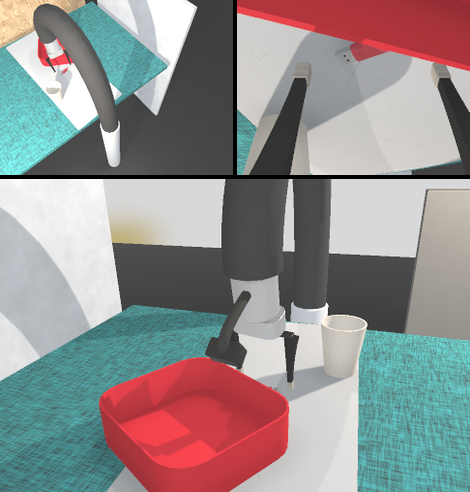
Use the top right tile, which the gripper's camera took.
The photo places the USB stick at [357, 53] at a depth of 0.18 m.
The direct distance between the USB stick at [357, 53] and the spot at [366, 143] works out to 0.18 m.
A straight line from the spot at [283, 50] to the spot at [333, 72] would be 0.04 m long.
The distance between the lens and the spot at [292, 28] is 0.17 m.
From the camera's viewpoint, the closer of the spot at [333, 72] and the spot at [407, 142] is the spot at [333, 72].
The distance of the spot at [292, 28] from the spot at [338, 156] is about 0.24 m.
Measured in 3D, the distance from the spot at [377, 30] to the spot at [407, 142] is 0.25 m.
